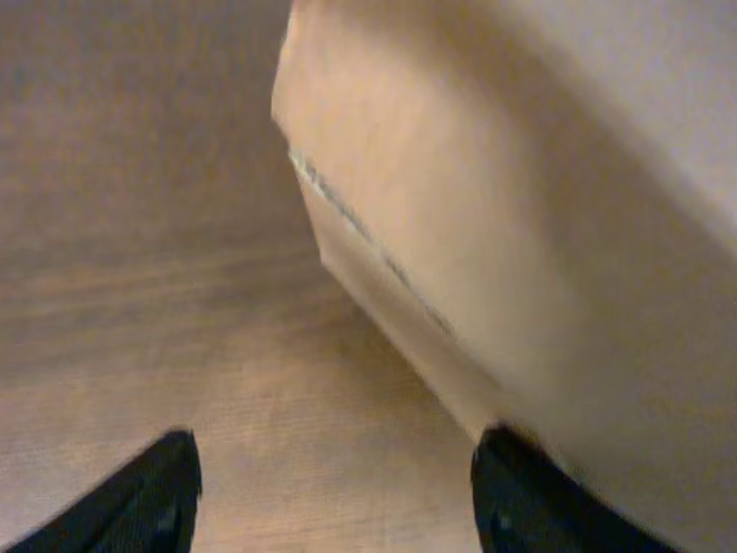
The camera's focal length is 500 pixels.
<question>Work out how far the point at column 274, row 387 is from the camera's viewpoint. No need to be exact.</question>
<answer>It's about 164 mm away.</answer>
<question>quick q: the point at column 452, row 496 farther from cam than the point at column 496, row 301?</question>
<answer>yes</answer>
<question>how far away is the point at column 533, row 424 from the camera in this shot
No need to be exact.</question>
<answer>The point at column 533, row 424 sits about 81 mm away.</answer>
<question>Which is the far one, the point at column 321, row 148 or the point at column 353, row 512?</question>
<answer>The point at column 353, row 512, I'd say.</answer>
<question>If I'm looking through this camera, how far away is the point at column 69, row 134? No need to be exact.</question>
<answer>Roughly 179 mm.</answer>
